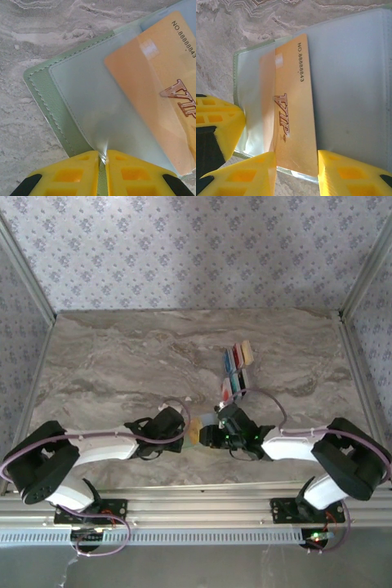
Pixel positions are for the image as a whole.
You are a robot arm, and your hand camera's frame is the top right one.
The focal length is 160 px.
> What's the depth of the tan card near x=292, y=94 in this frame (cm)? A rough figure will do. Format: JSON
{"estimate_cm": 11}
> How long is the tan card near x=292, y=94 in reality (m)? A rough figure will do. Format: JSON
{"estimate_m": 0.09}
